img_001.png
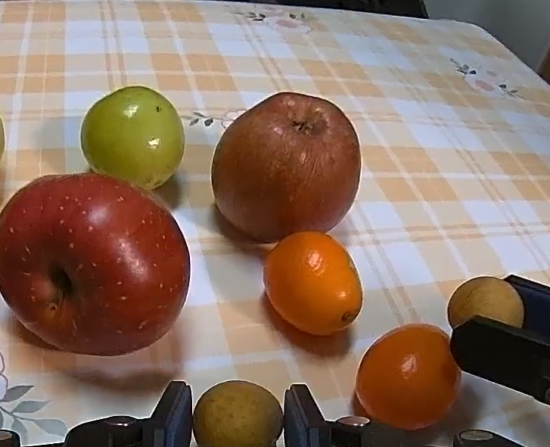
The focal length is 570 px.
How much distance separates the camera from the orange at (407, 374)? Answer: Estimated at 18.0 cm.
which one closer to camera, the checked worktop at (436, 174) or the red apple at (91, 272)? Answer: The red apple is the nearer one.
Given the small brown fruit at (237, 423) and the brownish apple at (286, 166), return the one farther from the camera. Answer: The brownish apple is further.
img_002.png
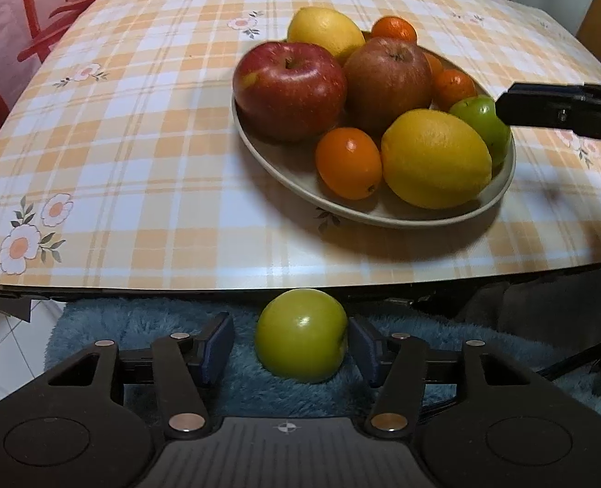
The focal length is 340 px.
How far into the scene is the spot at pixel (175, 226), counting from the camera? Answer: Somewhere near 18.5 cm.
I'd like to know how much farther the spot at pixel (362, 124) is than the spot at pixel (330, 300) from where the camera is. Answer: Close to 4.7 cm.
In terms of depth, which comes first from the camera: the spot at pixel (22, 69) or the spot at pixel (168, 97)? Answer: The spot at pixel (168, 97), by the look of it.
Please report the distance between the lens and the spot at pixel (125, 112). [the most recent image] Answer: It's about 22.8 cm away.
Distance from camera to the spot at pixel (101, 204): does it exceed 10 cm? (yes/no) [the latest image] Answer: Yes.
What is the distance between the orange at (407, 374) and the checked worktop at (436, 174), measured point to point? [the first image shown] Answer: They're about 17.3 cm apart.
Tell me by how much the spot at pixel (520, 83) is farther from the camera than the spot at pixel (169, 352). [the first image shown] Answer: Around 28.1 cm, I think.
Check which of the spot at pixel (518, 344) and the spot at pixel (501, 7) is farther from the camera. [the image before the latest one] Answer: It would be the spot at pixel (501, 7).
